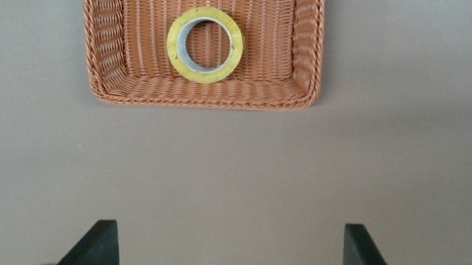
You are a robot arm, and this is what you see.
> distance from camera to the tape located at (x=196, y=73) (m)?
0.571 meters
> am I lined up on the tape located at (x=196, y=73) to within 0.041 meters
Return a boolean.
false
